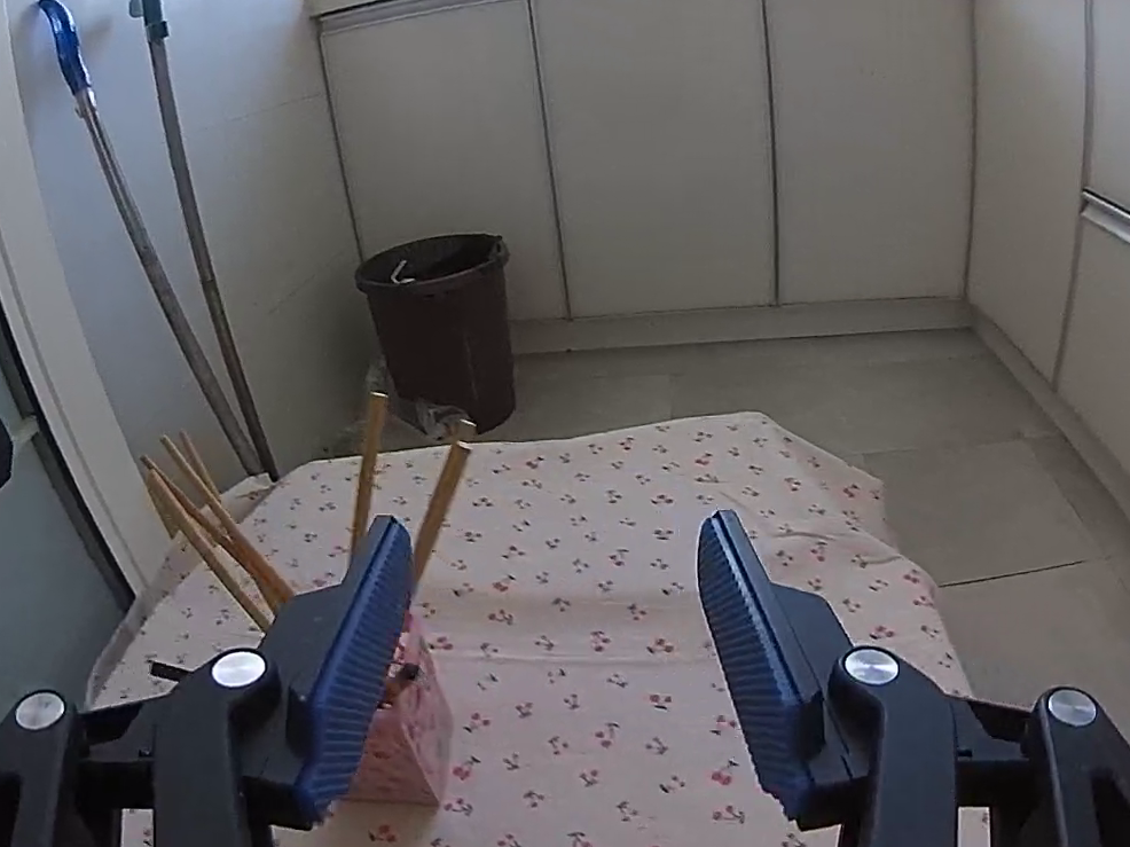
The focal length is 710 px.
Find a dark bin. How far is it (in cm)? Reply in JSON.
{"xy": [432, 291], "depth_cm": 105.4}
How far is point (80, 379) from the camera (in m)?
0.487
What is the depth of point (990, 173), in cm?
106.5
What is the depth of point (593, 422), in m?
1.200
